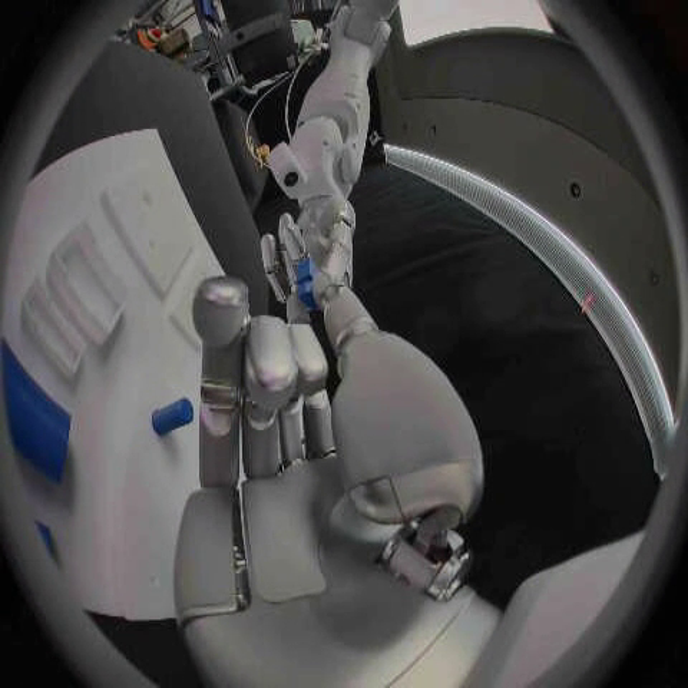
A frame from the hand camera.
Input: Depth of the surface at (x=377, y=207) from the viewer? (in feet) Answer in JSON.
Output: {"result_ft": 4.9}
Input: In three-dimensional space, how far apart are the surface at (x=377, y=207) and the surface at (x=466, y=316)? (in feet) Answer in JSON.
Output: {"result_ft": 3.6}
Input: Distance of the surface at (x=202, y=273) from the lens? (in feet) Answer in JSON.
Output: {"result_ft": 0.8}
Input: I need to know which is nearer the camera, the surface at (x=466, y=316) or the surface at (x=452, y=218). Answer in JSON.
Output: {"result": "surface at (x=466, y=316)"}
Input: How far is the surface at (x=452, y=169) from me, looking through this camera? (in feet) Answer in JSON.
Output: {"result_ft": 4.3}
